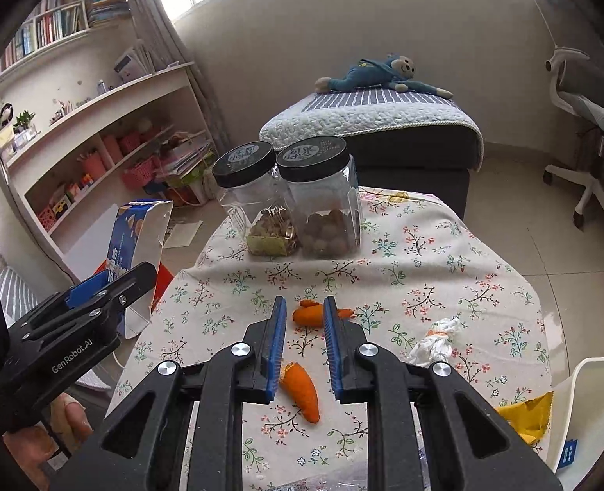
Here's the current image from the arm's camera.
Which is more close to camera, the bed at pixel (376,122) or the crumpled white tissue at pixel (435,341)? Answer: The crumpled white tissue is nearer.
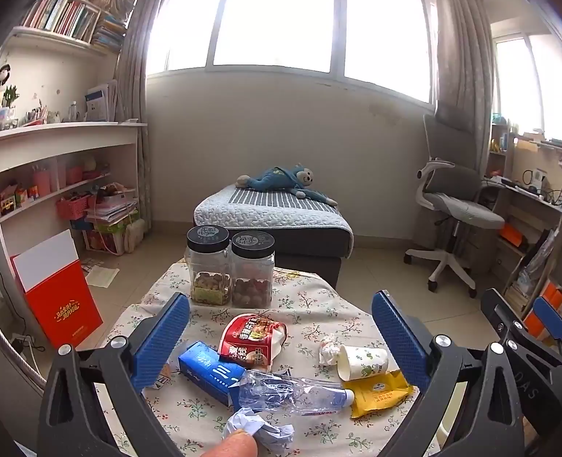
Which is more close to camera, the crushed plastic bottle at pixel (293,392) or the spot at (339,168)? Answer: The crushed plastic bottle at pixel (293,392) is nearer.
